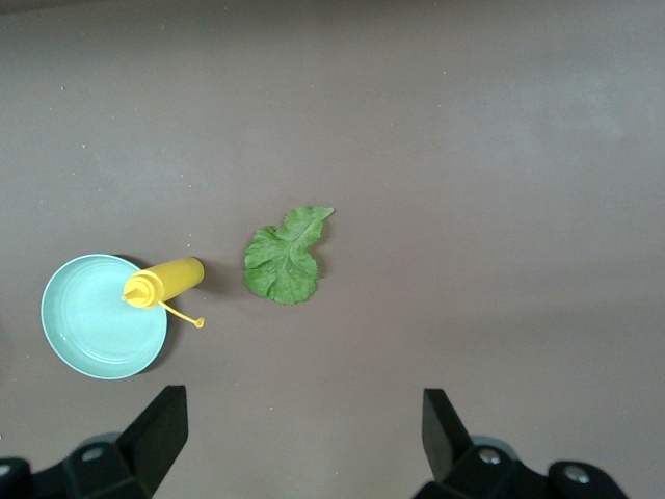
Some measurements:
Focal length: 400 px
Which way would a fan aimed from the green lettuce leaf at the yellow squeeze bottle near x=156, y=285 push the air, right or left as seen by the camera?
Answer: Left.
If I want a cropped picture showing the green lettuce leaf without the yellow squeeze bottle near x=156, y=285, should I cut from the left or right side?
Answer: Left.
